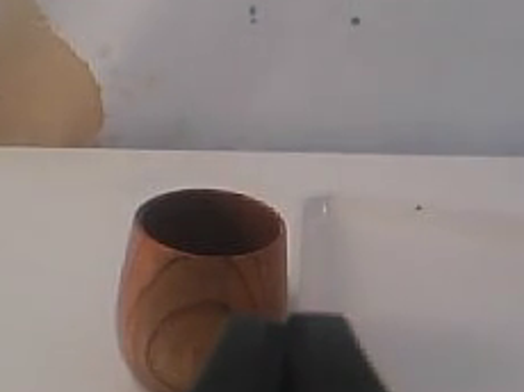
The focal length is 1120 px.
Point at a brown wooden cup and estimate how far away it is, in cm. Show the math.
Location: (201, 292)
Opposite edges: (119, 297), (285, 297)
Size in pixels = 285 − 119 = 166 px
Physical size ≈ 6.1 cm
Distance = focal length × physical size / size in pixels = 1120 × 6.1 / 166 = 41.2 cm
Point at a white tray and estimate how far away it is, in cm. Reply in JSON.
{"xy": [497, 313], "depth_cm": 50.1}
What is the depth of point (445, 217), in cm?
59.3
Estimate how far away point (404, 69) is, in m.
0.67
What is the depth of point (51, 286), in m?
0.49
